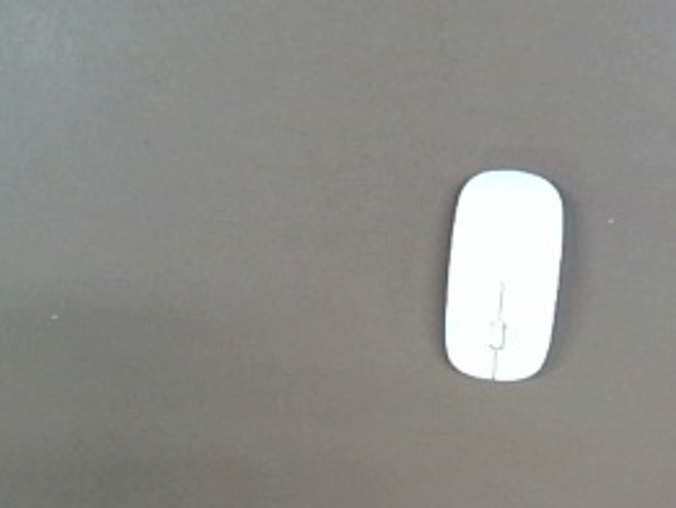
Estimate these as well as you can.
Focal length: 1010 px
How far does the camera sit from the point at x=211, y=60 in millimetres? Format: JSON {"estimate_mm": 558}
How far does the camera sit from the point at x=112, y=382 in millimetres? Format: JSON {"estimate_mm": 585}
How far does the camera sit from the point at x=534, y=304 in millimetres? Format: JSON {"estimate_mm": 524}
How far does the camera sit from the point at x=216, y=136 in millimetres? Format: JSON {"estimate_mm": 562}
How far does the camera sit from the point at x=22, y=136 in millimetres? Format: JSON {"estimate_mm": 578}
How far does the camera sit from the point at x=633, y=346 in millimetres? Format: JSON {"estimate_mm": 536}
The point at x=571, y=50: more than 200 millimetres from the lens or not? Format: JSON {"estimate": true}
What distance separates the point at x=22, y=136 from the point at x=571, y=50 in millimetres? Format: JSON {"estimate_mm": 295}
